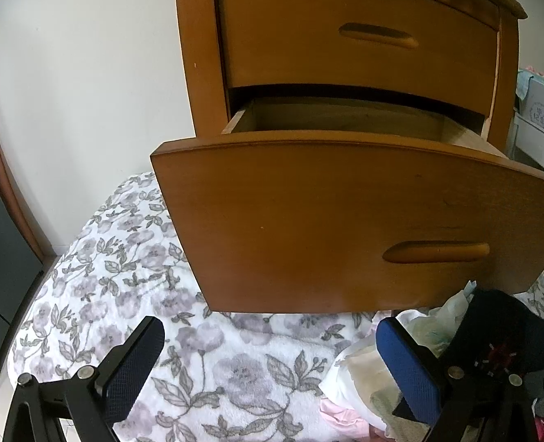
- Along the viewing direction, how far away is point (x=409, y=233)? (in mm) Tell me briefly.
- Seen from the camera, point (x=409, y=233) lies at a depth of 148 millimeters.
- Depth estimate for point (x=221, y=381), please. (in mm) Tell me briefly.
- Point (x=221, y=381) appears at a camera distance of 264 millimeters.
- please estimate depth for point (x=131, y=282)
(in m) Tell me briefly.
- Relative to the camera, point (x=131, y=282) sits at a depth of 0.400 meters.
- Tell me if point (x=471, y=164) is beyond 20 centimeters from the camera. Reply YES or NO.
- NO
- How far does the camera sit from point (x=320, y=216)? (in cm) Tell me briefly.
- From the lens, point (x=320, y=216) is about 14.4 centimeters away.
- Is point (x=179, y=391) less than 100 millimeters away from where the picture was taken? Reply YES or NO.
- NO
